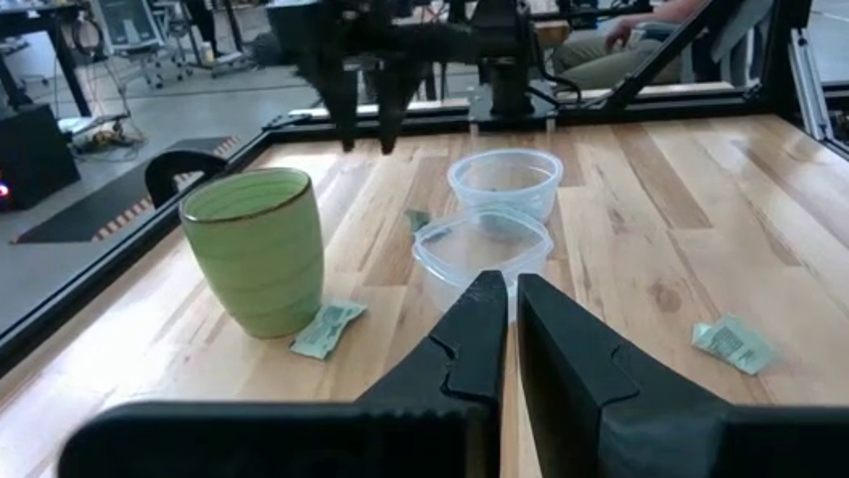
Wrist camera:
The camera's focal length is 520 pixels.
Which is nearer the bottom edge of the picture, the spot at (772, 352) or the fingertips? the spot at (772, 352)
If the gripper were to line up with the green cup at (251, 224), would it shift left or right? left
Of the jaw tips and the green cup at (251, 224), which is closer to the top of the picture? the green cup at (251, 224)
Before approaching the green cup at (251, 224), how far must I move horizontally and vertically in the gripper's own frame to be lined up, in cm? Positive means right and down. -15.2, 6.8
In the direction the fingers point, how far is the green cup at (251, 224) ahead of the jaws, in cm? 21.7
